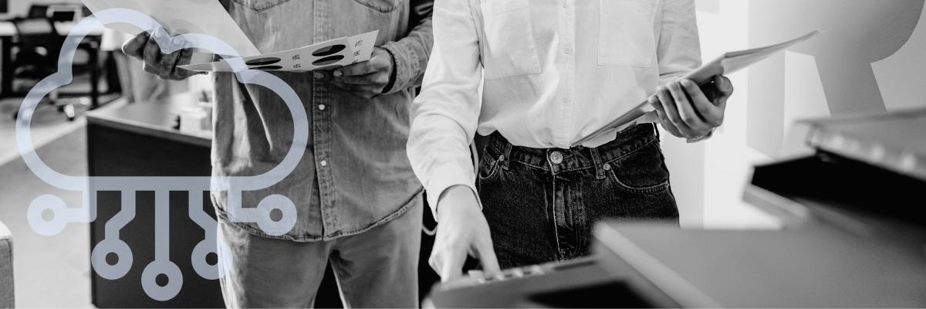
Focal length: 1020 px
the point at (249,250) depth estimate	2.14 metres
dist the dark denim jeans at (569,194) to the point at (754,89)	0.58 metres
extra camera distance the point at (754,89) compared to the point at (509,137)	0.32 metres
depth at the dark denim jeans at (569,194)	1.73 metres
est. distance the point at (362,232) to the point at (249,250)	0.24 metres
